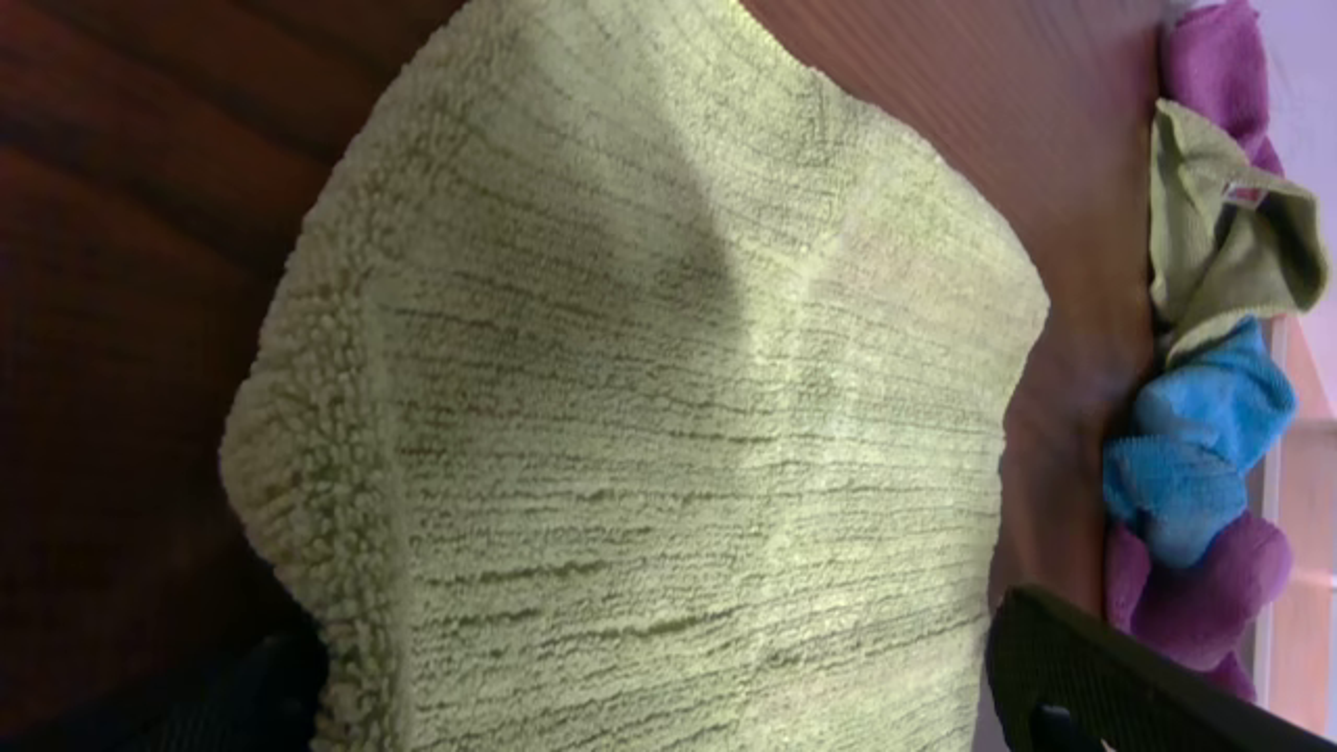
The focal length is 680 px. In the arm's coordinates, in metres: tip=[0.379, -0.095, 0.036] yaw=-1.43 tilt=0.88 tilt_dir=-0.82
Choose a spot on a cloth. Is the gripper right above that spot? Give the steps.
Cloth: pixel (657, 320)
Where the gripper would land: (518, 563)
Offset right in the picture ≈ 0.031 m
Offset up in the picture ≈ 0.046 m
Picture right, in the arm's axes = (cos(yaw), sin(yaw)) = (cos(-1.43), sin(-1.43)) = (0.140, -0.990)
Picture up, in the arm's axes = (-sin(yaw), cos(yaw)) = (0.990, 0.140)
Move = offset right × picture right + offset up × picture up = 0.031 × (0.140, -0.990) + 0.046 × (0.990, 0.140) = (0.050, -0.024) m
Goal = tip + move = (0.379, -0.095) + (0.050, -0.024) = (0.429, -0.119) m
Distance to move = √(0.050² + (-0.024)²) = 0.055 m
Lined up (within 0.02 m)? 0.055 ≥ 0.02, so no
